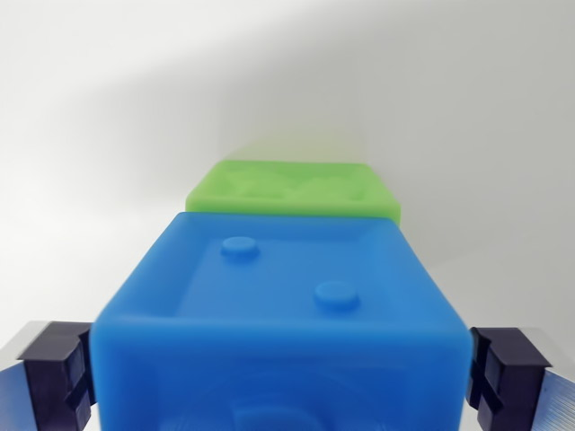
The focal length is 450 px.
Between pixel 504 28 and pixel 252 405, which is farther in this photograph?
pixel 504 28

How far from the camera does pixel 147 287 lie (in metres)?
0.076

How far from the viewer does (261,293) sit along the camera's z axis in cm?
7.7

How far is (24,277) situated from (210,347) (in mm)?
144

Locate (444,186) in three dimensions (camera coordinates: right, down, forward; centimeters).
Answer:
(5.5, -1.1, 16.6)

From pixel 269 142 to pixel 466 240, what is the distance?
8.3 cm

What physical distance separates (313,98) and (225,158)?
0.037 meters

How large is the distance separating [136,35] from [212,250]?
0.314 feet

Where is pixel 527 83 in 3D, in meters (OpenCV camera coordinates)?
(0.079, -0.046, 0.156)

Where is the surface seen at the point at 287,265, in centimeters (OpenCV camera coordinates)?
(-0.1, 0.9, 8.8)

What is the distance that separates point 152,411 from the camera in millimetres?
71

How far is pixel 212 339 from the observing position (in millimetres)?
67

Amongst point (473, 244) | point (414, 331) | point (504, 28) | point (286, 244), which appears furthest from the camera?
point (473, 244)

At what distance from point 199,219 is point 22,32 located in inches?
3.96

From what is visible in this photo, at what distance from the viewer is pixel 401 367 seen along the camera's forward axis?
0.068 meters

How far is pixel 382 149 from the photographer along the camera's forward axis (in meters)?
0.162

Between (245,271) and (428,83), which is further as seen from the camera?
(428,83)

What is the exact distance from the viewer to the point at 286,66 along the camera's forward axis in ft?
0.506

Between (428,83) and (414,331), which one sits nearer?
(414,331)

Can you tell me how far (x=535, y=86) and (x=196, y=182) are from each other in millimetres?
122

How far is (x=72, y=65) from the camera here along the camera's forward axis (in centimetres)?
15.4

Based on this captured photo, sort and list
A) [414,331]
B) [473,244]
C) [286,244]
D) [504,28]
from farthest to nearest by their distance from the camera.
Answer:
1. [473,244]
2. [504,28]
3. [286,244]
4. [414,331]

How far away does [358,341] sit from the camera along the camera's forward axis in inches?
2.66
